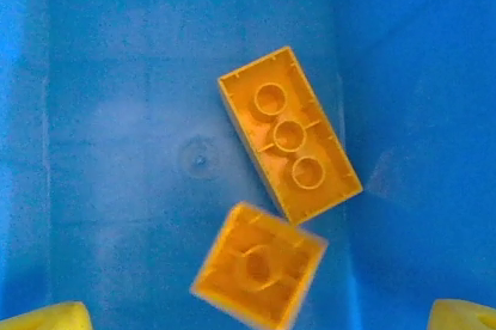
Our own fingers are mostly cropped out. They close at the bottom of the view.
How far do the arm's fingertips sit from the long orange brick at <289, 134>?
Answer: I'd put it at 4 in.
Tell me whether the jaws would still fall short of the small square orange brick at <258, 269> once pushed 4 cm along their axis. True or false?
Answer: True
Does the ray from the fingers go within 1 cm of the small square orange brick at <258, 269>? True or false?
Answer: False
